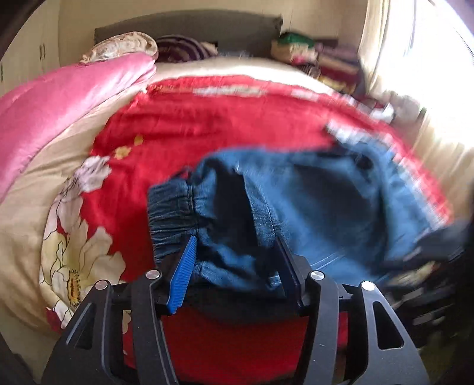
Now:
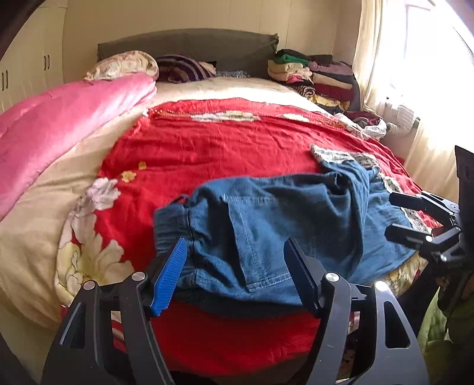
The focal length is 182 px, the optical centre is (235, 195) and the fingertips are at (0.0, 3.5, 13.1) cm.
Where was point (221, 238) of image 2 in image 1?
[232, 223]
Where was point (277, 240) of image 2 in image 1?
[302, 223]
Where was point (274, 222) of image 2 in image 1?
[296, 202]
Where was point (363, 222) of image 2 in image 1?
[388, 204]
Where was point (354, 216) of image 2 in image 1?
[380, 197]
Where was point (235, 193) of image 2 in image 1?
[251, 163]
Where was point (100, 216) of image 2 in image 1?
[87, 198]
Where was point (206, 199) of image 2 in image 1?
[215, 171]
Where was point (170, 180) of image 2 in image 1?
[169, 154]
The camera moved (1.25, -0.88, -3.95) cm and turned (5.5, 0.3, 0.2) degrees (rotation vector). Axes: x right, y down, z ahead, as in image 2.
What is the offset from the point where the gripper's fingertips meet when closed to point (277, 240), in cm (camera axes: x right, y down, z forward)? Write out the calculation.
Same point in image 1: (302, 223)
Lens distortion: small
Corrected for the turn = (302, 223) rotated by (-5.5, -0.3, -0.2) degrees = (302, 241)
Disparity in x = 302 - 277 = 25 px
Pixels from centre = 302 - 235 = 67 px
Depth = (focal length * move right - pixels from centre * move ahead) / disparity = (182 * 1.25 - 67 * (-3.95)) / 25 = (227.5 - (-264.65)) / 25 = 492.15 / 25 = 19.7 cm
Right of the camera: about 4.8 cm
Down from the camera: about 5.1 cm
Offset = (right, down, depth) - fingertips = (4.8, 5.1, 19.7) - (0.0, 3.5, 13.1) = (4.8, 1.6, 6.6) cm
Would closing now pinch that exact spot? no
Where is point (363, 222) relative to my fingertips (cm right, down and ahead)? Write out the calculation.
Same point in image 1: (388, 204)
Lens distortion: too large to triangulate
Depth: about 20.8 cm
Right of the camera: about 18.0 cm
Down from the camera: about 3.8 cm
Offset = (right, down, depth) - fingertips = (18.0, 3.8, 20.8) - (0.0, 3.5, 13.1) = (18.0, 0.3, 7.7) cm
Would closing now pinch that exact spot? no
